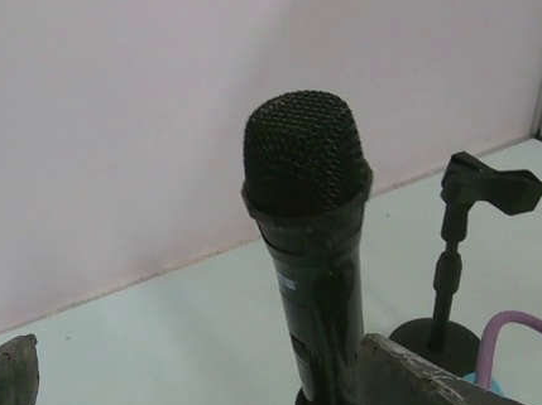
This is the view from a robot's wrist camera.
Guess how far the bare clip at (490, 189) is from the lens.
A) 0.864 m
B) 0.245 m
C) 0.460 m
C)

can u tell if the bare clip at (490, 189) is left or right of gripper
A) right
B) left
A)

